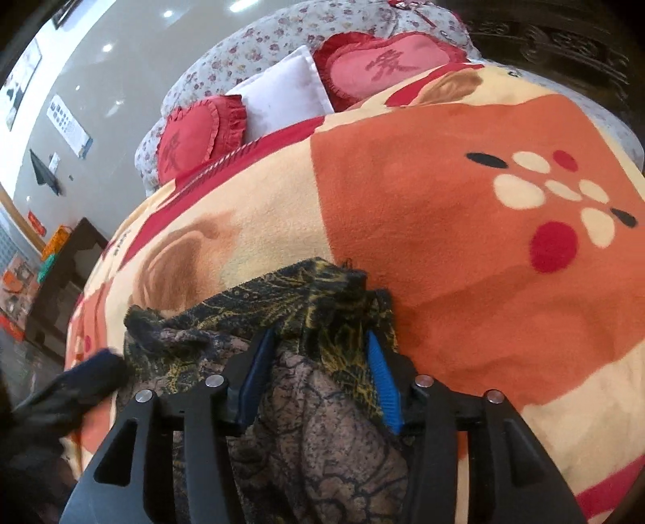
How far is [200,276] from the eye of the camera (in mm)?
146

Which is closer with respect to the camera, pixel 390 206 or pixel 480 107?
pixel 390 206

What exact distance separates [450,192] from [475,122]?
0.354 feet

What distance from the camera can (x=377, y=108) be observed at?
0.932 feet

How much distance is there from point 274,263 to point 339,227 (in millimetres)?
42

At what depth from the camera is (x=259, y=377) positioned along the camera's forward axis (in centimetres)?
8.9

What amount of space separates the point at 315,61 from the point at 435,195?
0.678 meters

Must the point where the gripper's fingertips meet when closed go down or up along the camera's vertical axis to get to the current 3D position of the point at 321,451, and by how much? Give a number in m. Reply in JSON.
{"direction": "down", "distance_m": 0.035}

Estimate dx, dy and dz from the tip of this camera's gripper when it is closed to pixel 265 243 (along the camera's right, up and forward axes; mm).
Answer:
(-35, 53, 15)

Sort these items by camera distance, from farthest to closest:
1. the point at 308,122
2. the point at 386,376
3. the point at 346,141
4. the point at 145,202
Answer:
1. the point at 145,202
2. the point at 308,122
3. the point at 346,141
4. the point at 386,376

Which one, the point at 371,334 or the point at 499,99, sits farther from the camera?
the point at 499,99

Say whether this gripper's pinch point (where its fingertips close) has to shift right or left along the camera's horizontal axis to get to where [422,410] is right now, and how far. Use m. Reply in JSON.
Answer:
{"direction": "right", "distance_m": 0.031}

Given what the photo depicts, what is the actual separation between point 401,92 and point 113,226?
1.859 metres

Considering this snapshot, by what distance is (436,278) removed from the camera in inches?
4.63

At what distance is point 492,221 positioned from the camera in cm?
10.6

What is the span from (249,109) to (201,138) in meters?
0.142

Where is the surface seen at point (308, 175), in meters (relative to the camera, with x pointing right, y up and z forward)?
(-0.010, 0.065, 0.160)

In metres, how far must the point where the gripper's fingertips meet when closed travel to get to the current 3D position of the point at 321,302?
0.029

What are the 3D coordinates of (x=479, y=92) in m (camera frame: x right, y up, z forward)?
(0.176, 0.201, 0.183)

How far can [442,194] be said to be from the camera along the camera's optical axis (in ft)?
0.404

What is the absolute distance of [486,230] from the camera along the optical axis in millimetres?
108

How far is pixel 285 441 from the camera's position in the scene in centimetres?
8.5

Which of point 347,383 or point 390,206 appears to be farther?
point 390,206

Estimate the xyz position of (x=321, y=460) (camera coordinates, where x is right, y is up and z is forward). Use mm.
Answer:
(-1, -75, 77)

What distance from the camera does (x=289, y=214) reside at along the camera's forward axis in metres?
0.150

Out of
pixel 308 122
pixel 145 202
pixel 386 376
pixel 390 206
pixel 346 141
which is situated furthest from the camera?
pixel 145 202

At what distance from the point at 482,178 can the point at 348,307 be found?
10.8 cm
